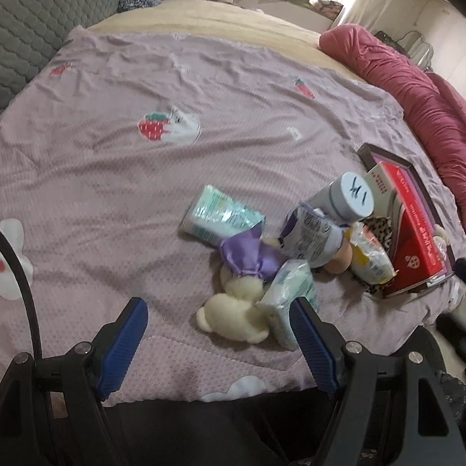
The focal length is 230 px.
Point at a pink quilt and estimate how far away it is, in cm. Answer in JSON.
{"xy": [389, 72], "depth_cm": 68.4}
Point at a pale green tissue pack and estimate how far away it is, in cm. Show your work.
Position in the image: (215, 216)
Edge pixels: (211, 245), (235, 200)
Span in pixels = √((235 − 211)² + (245 − 200)²) = 51 px
True span ≈ 5.3 cm
Depth = focal length × true span ÷ span in pixels = 230 × 5.3 ÷ 51 = 23.9 cm
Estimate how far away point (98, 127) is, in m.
0.273
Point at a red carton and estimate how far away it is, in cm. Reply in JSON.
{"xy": [415, 256], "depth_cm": 22.1}
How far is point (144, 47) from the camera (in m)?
0.399
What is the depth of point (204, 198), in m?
0.233
